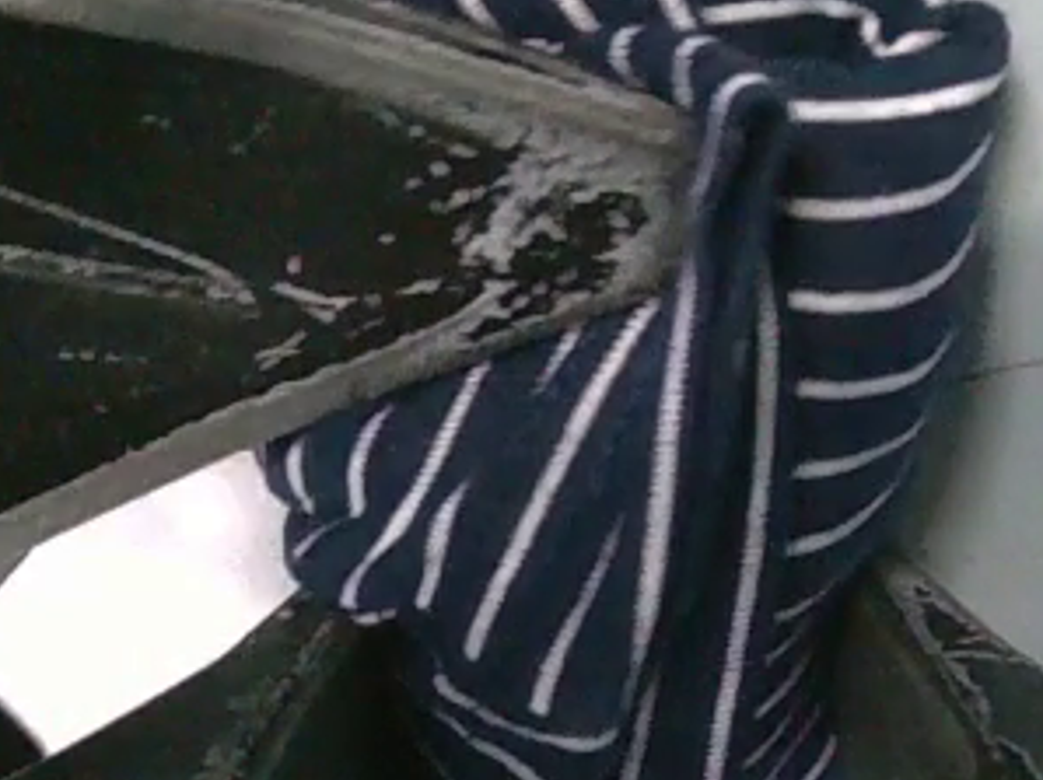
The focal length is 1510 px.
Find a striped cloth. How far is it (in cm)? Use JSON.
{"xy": [596, 508], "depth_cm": 11.2}
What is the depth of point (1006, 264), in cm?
12.3
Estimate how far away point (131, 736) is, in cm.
9.3
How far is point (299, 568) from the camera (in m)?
0.129
